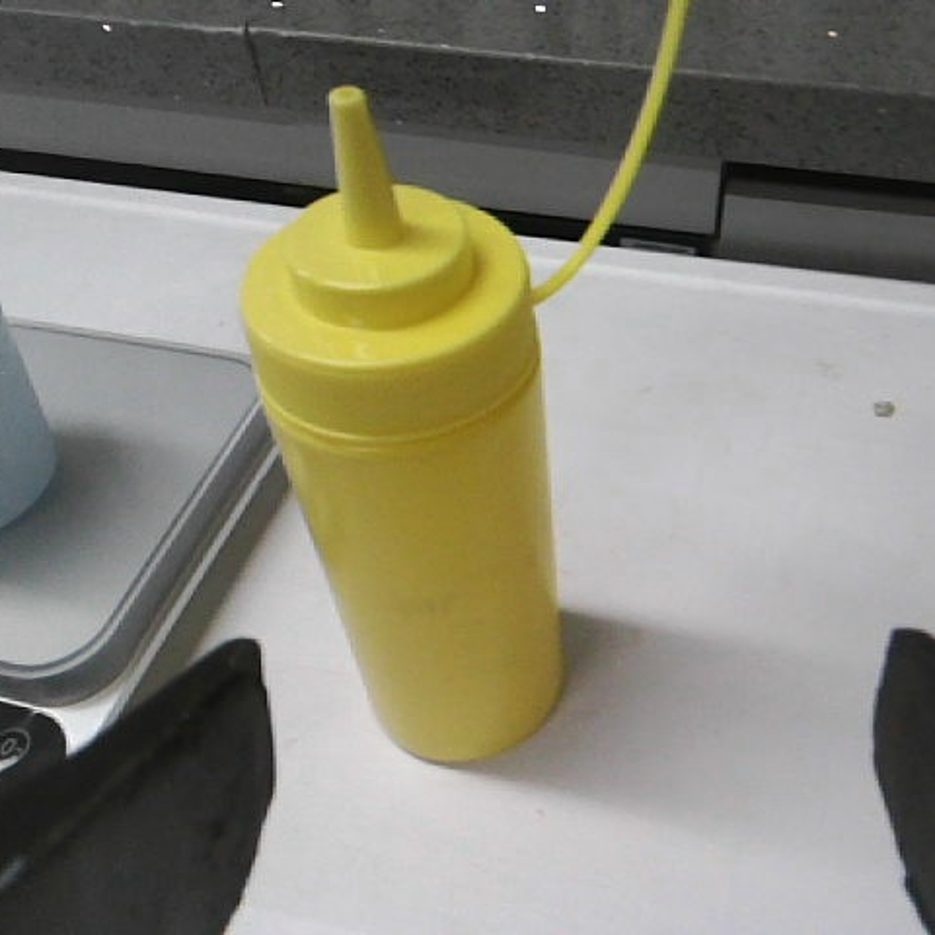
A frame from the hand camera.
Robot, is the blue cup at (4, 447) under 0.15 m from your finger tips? no
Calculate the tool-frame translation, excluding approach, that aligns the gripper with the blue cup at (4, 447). left by 0.181 m, down by 0.035 m
